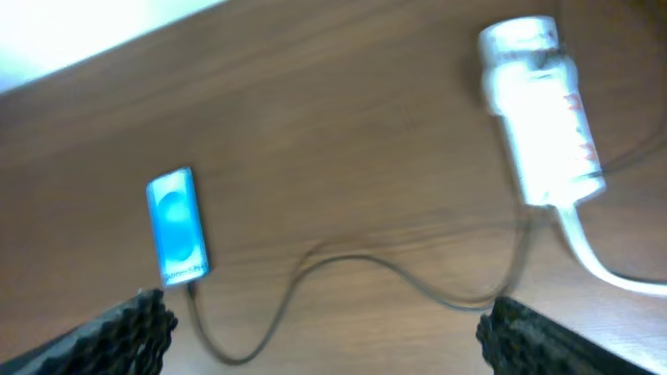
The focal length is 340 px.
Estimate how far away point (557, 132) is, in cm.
34.9
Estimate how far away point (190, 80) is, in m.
0.525
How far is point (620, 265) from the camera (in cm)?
34.0
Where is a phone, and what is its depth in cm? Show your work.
Location: (170, 189)
Edge pixels: (167, 173), (186, 281)
Apparent size = √((186 - 167)² + (281 - 173)²) = 110 px
True size ≈ 16.0 cm
Distance = focal length × true size / apparent size = 340 × 16.0 / 110 = 49.5 cm
